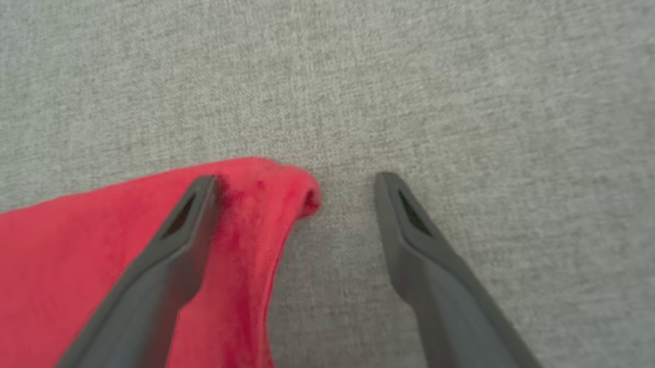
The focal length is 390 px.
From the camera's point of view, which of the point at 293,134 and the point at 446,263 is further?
the point at 293,134

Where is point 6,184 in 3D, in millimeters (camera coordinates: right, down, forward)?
(-107, 1, 119)

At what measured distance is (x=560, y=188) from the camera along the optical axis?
3.77 inches

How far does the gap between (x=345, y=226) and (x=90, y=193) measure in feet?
0.251

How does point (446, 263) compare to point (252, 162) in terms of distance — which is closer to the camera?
point (446, 263)

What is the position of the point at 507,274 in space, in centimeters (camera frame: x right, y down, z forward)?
(4.0, 2.0, 9.5)

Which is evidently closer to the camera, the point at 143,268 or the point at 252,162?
the point at 143,268

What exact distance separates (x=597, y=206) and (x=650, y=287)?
19 mm

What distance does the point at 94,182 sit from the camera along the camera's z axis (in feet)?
0.373

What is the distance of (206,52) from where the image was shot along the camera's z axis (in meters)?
0.115

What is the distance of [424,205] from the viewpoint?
0.099 m

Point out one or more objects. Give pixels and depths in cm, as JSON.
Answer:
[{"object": "red hem", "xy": [266, 191], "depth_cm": 10.1}]

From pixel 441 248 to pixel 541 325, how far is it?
0.100ft

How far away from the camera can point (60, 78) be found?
0.122 meters

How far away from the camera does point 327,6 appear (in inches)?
4.41

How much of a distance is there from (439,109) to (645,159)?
45mm

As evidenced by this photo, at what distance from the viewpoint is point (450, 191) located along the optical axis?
99mm

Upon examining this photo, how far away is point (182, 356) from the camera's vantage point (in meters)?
0.099
